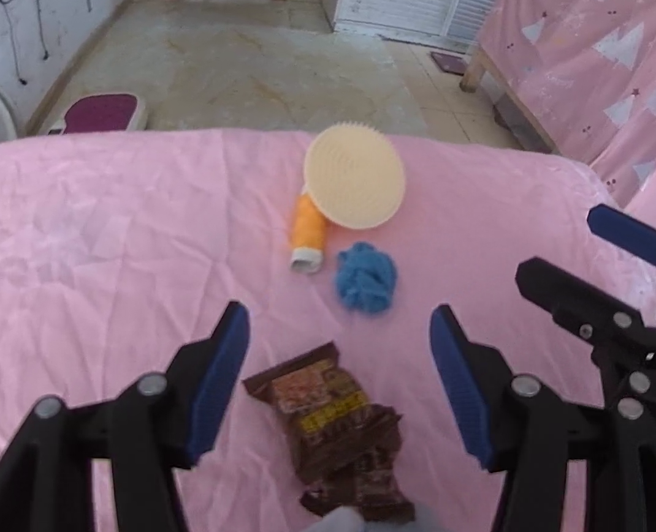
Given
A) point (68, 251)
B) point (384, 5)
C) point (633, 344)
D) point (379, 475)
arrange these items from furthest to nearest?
point (384, 5) > point (68, 251) > point (379, 475) > point (633, 344)

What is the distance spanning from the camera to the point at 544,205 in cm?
27.1

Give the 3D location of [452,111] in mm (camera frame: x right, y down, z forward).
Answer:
(641, -781, 1746)

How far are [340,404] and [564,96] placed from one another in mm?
1632

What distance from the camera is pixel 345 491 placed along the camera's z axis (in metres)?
0.13

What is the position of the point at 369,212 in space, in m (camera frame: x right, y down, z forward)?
(0.024, -0.031, 0.217)

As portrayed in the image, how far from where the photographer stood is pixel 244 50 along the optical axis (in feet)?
5.73

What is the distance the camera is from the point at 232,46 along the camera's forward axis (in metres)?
1.76

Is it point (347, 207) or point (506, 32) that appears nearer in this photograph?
point (347, 207)

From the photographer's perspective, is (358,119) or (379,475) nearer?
(379,475)

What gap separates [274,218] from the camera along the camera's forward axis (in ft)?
0.74

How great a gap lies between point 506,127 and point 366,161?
184.4 centimetres

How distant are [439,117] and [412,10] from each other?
954 mm

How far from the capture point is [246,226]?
217 mm

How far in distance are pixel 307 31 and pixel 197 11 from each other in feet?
2.59

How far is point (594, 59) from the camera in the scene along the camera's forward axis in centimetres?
105.1

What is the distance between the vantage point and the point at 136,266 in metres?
0.19

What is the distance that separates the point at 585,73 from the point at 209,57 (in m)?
1.78

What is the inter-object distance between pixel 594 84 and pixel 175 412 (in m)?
1.64

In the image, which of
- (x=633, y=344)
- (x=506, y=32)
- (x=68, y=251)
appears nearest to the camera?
(x=633, y=344)

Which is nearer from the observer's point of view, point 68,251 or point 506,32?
point 68,251

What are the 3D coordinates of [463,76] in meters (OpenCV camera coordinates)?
(0.834, -1.151, 2.005)

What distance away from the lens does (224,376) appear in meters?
0.09
